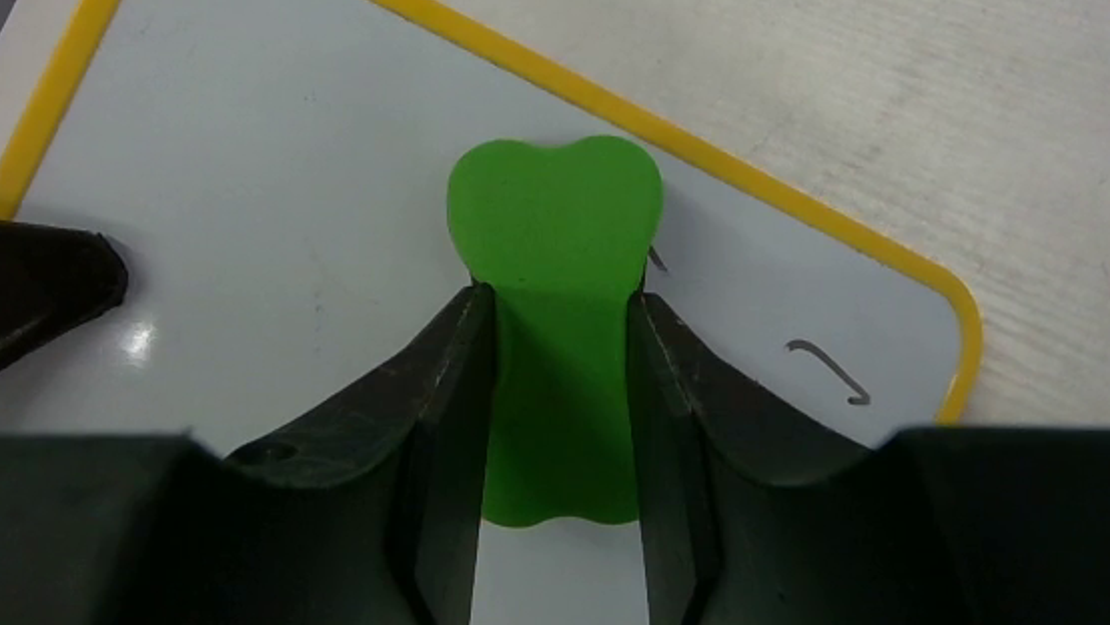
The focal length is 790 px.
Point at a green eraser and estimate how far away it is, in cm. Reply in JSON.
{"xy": [551, 221], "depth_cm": 14.2}
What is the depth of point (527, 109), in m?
0.160
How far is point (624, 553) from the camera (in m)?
0.171
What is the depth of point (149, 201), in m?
0.148
